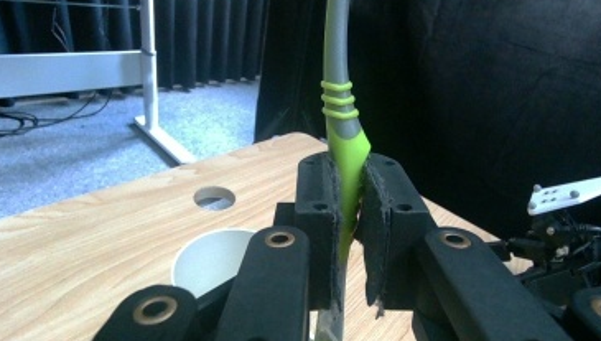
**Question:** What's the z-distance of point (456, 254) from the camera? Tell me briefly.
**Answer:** Looking through the camera, point (456, 254) is about 2.6 in away.

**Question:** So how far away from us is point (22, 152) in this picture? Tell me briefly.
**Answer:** Along the camera's viewing axis, point (22, 152) is 58.9 in out.

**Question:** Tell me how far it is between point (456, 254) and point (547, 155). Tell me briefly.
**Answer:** The actual distance between point (456, 254) and point (547, 155) is close to 48.3 in.

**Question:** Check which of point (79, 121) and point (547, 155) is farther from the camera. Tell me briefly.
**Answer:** Ranking point (79, 121) and point (547, 155) by depth, the farther comes out as point (79, 121).

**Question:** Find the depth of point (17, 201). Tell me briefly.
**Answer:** The z-distance from the camera to point (17, 201) is 49.5 in.

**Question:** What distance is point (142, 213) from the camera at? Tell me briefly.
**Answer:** The range from the camera to point (142, 213) is 15.6 in.

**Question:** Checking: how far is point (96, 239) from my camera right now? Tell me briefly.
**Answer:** The depth of point (96, 239) is 13.9 in.

